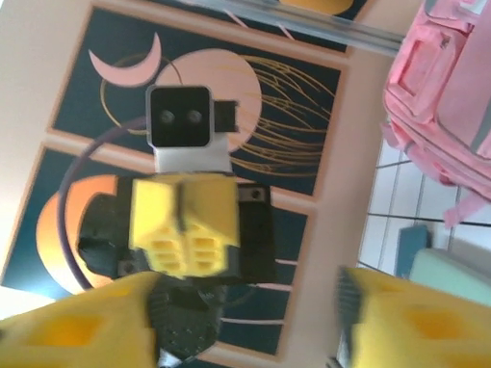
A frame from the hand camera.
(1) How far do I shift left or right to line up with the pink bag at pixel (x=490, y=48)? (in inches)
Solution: right by 9.1 inches
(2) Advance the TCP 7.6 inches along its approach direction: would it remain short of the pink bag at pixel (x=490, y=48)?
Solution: yes
